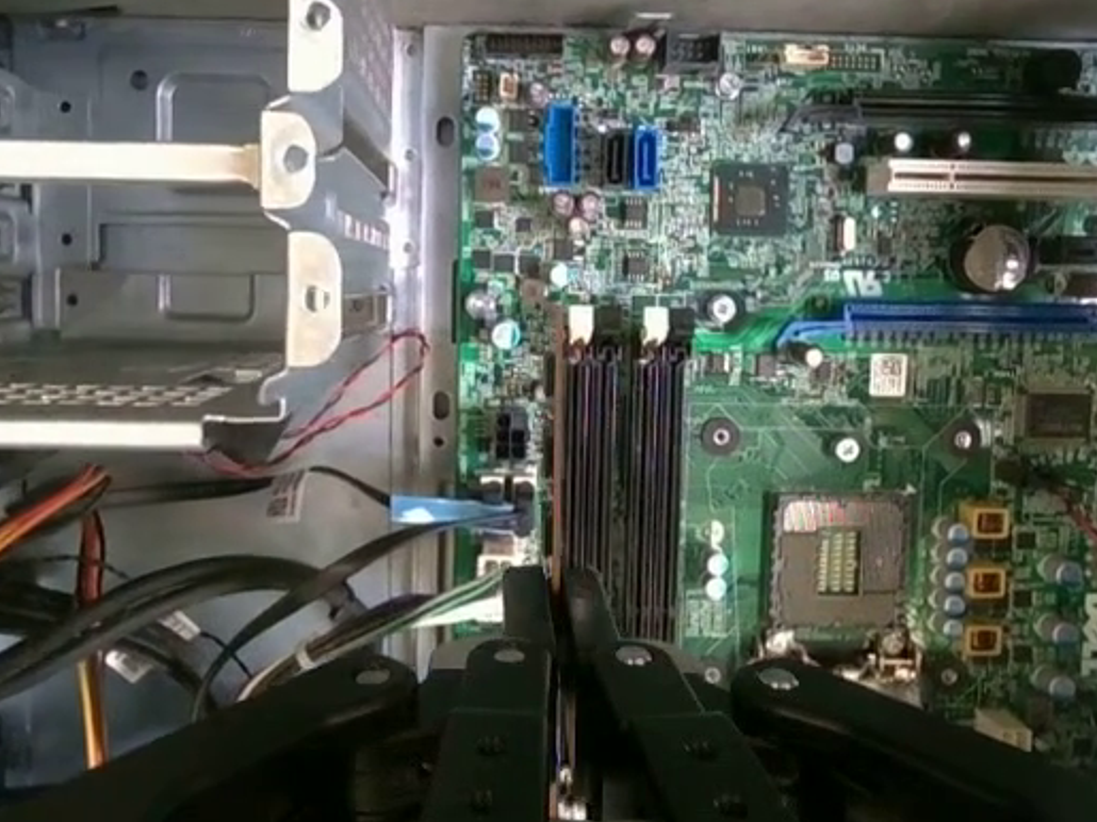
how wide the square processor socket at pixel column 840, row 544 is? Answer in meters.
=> I'd put it at 0.041 meters.
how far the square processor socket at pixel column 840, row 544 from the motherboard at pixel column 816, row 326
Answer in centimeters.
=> Close to 6.9 centimeters.
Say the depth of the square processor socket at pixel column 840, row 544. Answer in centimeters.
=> Its depth is about 25.8 centimeters.
